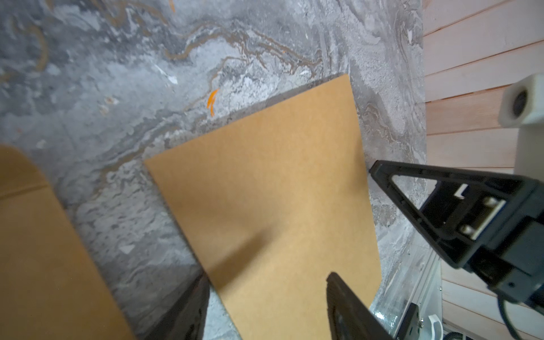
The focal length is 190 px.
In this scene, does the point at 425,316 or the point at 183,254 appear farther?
the point at 425,316

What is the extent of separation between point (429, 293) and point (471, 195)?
1.318ft

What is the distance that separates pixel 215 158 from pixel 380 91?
0.208 m

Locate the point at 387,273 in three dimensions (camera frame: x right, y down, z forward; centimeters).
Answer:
(16.0, 12.5, 25.4)

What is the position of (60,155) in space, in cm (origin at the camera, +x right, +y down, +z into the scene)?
(-6.8, -0.6, 6.3)

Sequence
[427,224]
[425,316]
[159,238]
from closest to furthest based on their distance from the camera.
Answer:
[159,238], [427,224], [425,316]

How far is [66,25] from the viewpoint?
6.2 cm

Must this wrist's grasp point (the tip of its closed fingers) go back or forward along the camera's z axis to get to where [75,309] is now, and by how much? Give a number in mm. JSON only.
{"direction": "back", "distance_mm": 30}

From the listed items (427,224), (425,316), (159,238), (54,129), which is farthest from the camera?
(425,316)

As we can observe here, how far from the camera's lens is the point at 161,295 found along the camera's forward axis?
84mm

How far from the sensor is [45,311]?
0.061 metres

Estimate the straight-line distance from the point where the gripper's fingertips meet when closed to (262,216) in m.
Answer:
0.032

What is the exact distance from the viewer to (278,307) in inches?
4.89

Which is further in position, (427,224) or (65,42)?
(427,224)

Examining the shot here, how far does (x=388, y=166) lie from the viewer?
15.7 centimetres

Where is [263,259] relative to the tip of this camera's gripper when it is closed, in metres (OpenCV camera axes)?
(-0.002, -0.003, 0.019)

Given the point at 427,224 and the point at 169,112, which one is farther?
the point at 427,224

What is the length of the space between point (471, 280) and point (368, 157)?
501 mm

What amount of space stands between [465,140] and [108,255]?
55.2 centimetres

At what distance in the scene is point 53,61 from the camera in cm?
6.1

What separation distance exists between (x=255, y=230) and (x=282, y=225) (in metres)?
0.021

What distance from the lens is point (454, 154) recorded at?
39.4 cm

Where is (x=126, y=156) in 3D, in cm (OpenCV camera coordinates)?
(-5.5, -0.6, 7.4)

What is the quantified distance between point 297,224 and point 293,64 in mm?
101

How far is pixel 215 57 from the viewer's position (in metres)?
0.094

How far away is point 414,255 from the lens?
1.089 feet

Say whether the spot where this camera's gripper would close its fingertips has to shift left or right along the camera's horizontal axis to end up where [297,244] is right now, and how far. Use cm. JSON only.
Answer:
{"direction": "right", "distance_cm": 2.0}
